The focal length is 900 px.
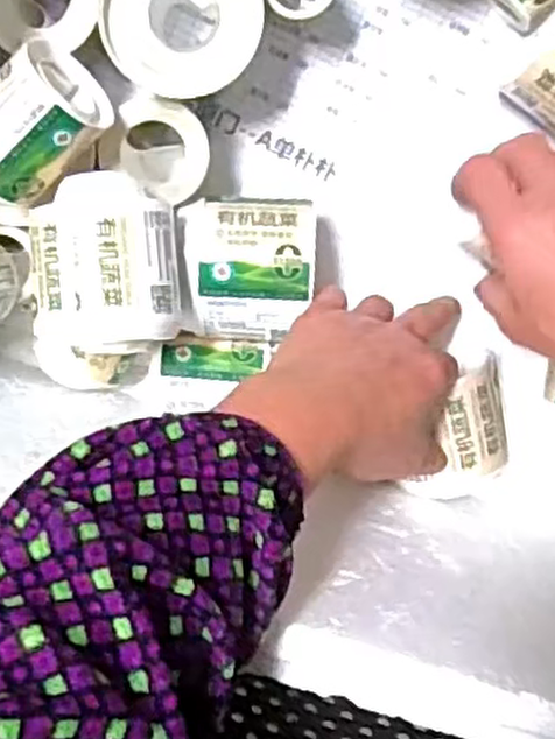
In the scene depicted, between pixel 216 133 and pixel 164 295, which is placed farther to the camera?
pixel 216 133

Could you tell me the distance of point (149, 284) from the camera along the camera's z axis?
404mm

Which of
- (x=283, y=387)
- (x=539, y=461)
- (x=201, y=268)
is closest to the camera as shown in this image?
(x=283, y=387)

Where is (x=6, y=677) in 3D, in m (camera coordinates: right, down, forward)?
(-0.072, 0.082, 0.237)

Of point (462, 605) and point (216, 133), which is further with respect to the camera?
point (216, 133)

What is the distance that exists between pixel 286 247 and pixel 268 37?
0.128 metres

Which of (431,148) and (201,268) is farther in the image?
(431,148)

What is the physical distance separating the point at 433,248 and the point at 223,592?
0.913 ft

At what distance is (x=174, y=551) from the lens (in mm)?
281

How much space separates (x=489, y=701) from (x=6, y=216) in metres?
0.312

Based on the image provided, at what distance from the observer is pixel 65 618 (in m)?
0.254

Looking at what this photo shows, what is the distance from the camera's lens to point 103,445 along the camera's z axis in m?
0.307

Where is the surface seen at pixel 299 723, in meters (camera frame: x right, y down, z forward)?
(0.009, 0.152, 0.391)

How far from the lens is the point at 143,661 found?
25.4 centimetres

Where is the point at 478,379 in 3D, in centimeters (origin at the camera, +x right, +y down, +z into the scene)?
(10.3, 0.5, 46.7)

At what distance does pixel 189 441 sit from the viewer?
1.004 feet

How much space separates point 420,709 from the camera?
0.341m

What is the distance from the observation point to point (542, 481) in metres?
0.577

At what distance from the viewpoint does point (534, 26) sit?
45.0cm

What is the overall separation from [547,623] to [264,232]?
0.220m

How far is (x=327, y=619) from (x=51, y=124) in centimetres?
23.7

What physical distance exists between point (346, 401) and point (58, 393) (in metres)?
0.191

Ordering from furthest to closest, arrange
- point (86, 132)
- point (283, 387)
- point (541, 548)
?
1. point (541, 548)
2. point (86, 132)
3. point (283, 387)
